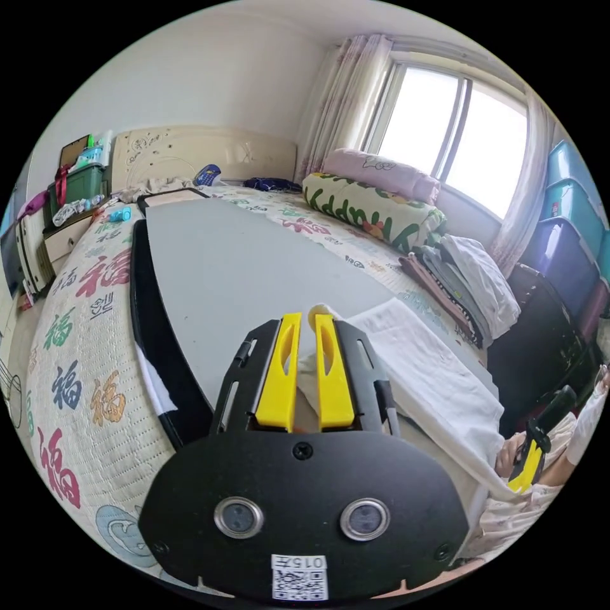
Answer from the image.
What depth does the camera see the point at x=308, y=401 at? Answer in a sentence.

From the lens, the point at x=308, y=401 is about 29.2 cm away.

Which of the point at x=285, y=251 or the grey board located at x=241, y=267 is the shorter distance from the camera? Answer in a sentence.

Looking at the point at x=285, y=251 and the grey board located at x=241, y=267, the camera sits closer to the grey board located at x=241, y=267.

At what distance from the camera does the point at x=155, y=389 appear? Answer in a sentence.

Measured from the camera, the point at x=155, y=389 is 24.0 cm away.

Quick one: the point at x=391, y=197 or the point at x=296, y=165, which is farther out from the camera? Answer in a sentence.

Of the pair the point at x=296, y=165 and the point at x=391, y=197, the one farther out is the point at x=296, y=165.

need distance the grey board located at x=241, y=267 to the point at x=169, y=410
Answer in a sentence.

Between the grey board located at x=241, y=267 and the point at x=169, y=410, the distance is 48.6 cm.

For the point at x=169, y=410 and the point at x=467, y=314, whose distance to the camera is larger? Answer in a sentence.

When the point at x=169, y=410 and the point at x=467, y=314 are compared by camera distance, the farther is the point at x=467, y=314.

distance the point at x=467, y=314 and the point at x=296, y=165
Answer in a sentence.

distance from the point at x=467, y=314 to the point at x=296, y=165 is roughly 375.5 cm

